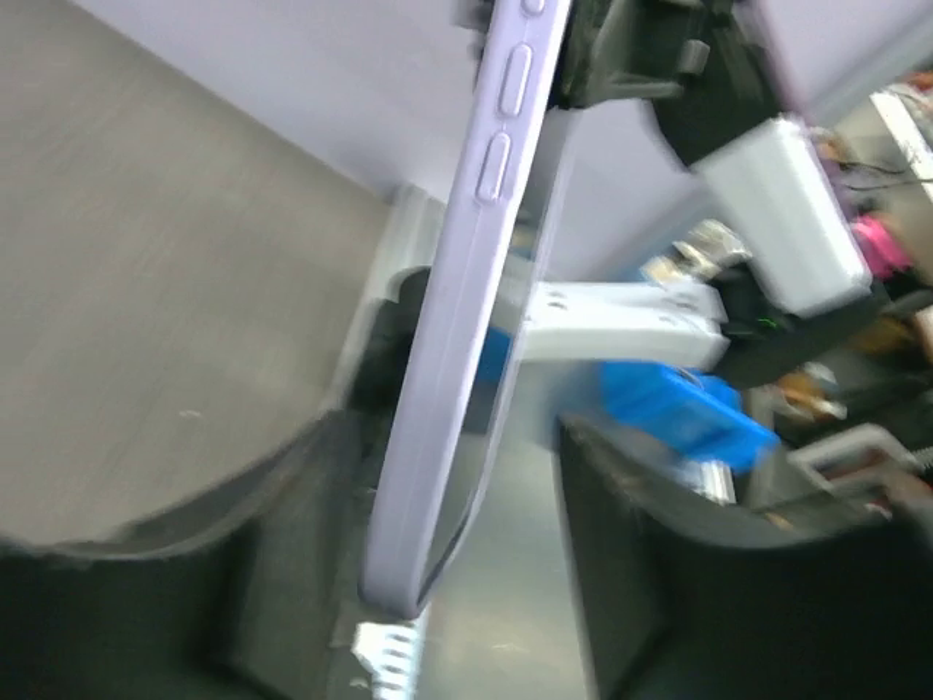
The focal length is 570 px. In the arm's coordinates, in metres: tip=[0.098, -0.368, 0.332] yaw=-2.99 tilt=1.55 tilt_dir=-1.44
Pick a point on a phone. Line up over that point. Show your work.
Phone: at (435, 467)
Spot straight below the gripper: (175, 644)
Offset right in the picture ≈ -0.026 m (measured in the arm's xy plane; from this camera angle, the point appears right of the landing spot)
Offset up in the picture ≈ -0.035 m (measured in the arm's xy plane; from this camera angle, the point appears above the landing spot)
Picture right, in the arm's axes = (cos(yaw), sin(yaw)) = (cos(-2.99), sin(-2.99)) = (-0.989, -0.151)
Picture up, in the arm's axes = (-sin(yaw), cos(yaw)) = (0.151, -0.989)
Move = offset right · picture right + offset up · picture up = -0.026 · (-0.989, -0.151) + (-0.035) · (0.151, -0.989) = (0.020, 0.039) m
Target = tip + move = (0.098, -0.368) + (0.020, 0.039) = (0.118, -0.329) m
Length of the move = √(0.020² + 0.039²) = 0.044 m
Lined up to begin with (within 0.02 m)? 0.044 ≥ 0.02, so no
